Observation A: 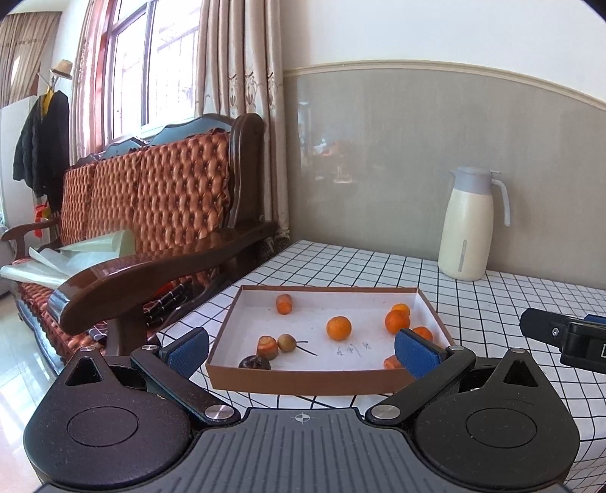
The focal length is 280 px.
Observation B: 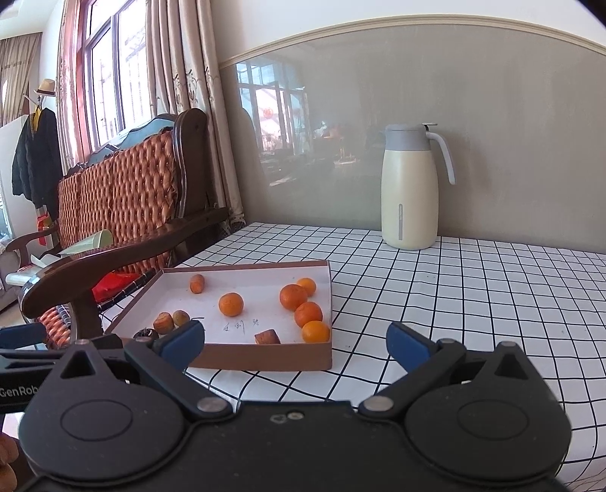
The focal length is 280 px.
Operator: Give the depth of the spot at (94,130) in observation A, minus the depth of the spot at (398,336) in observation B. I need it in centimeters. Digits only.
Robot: 125.6
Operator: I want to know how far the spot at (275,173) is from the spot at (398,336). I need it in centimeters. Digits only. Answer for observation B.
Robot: 78.5
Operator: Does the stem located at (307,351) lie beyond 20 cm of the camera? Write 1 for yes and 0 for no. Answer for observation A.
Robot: 1
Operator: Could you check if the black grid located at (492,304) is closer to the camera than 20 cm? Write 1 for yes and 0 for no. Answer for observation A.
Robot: 0
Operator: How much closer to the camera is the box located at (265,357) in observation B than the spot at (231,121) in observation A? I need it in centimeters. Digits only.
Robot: 47.4
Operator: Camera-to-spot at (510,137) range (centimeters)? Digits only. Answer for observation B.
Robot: 47.8
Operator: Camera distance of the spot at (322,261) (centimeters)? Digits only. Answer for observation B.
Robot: 48.6
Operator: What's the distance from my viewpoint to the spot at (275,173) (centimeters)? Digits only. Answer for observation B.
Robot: 83.7
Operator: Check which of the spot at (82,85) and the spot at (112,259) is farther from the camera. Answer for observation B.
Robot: spot at (82,85)
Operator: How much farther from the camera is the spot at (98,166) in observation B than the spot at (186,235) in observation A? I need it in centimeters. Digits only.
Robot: 24.4
